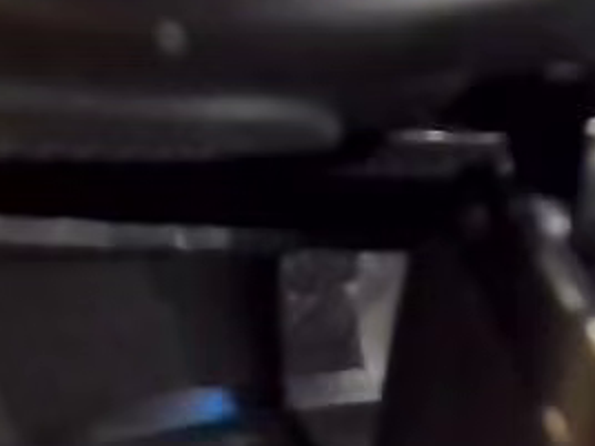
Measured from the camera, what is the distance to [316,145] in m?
0.062

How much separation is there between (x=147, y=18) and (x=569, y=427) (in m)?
0.042

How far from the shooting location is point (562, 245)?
53 millimetres

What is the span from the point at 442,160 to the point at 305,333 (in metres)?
0.045

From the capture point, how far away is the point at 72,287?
0.324 ft

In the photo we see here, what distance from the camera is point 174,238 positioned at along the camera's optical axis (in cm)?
6.7

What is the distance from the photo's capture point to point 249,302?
0.101 metres

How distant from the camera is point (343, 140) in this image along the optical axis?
62mm

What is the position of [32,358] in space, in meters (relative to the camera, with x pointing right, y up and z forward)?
(-0.043, -0.022, 0.103)

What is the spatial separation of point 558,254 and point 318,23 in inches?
0.98

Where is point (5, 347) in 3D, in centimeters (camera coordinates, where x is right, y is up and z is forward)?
(-4.7, -2.0, 10.2)

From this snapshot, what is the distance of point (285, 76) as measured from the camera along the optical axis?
0.054m

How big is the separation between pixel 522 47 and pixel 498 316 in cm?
2.1

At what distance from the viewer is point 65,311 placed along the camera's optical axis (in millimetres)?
100

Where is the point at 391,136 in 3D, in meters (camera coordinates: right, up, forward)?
(0.009, 0.008, 0.064)

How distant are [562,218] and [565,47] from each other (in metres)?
0.013

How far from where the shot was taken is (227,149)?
0.208 ft
